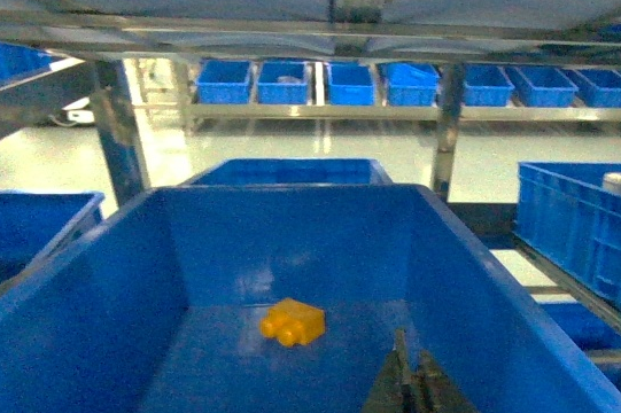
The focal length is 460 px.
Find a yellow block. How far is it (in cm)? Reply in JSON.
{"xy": [293, 321], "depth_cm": 55.8}
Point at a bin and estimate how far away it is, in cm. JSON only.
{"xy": [162, 359], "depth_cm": 53.0}
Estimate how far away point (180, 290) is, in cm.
61.7
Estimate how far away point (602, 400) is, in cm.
21.8
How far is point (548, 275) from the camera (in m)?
0.917
